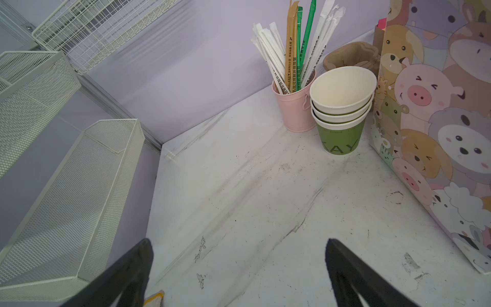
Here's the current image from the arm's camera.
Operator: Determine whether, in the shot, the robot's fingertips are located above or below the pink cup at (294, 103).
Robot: Below
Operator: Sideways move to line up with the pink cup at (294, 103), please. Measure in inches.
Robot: Right 4.7 in
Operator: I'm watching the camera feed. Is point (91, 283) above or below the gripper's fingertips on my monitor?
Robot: Below
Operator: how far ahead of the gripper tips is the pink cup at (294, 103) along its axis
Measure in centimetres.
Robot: 30.6 cm
